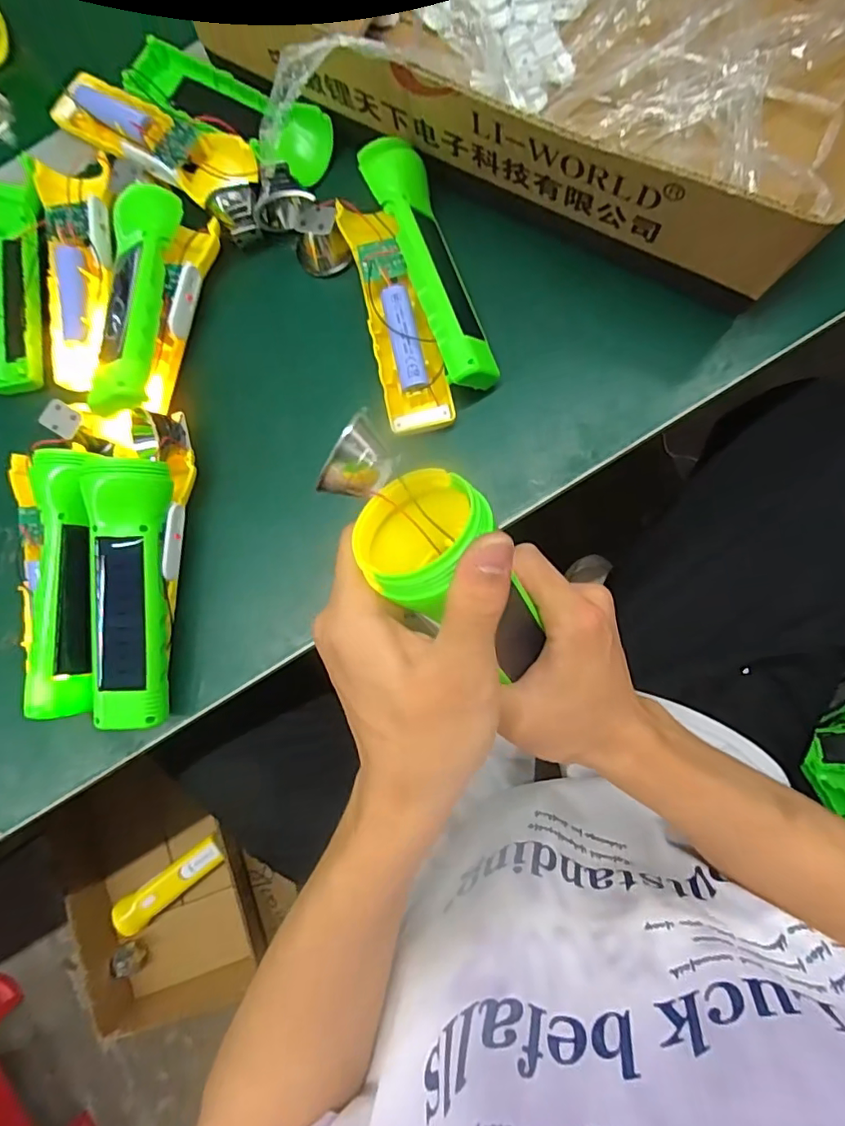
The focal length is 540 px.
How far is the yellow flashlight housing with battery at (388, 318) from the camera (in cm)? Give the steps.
Edges: (368, 211), (425, 431)
Physical size: about 14.8 cm
Size in the image = sqrt((425 - 368)^2 + (431 - 211)^2) = 227 px
Distance from the camera = focal length * physical size / size in the image = 540 * 14.8 / 227 = 35.2 cm
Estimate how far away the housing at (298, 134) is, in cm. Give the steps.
Edges: (137, 54), (331, 160)
Physical size: about 15.8 cm
Size in the image = sqrt((331 - 137)^2 + (160 - 54)^2) = 221 px
Distance from the camera = focal length * physical size / size in the image = 540 * 15.8 / 221 = 38.6 cm
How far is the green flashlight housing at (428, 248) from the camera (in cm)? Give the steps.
Edges: (379, 138), (486, 390)
Physical size: about 17.7 cm
Size in the image = sqrt((486 - 379)^2 + (390 - 138)^2) = 274 px
Distance from the camera = focal length * physical size / size in the image = 540 * 17.7 / 274 = 34.9 cm
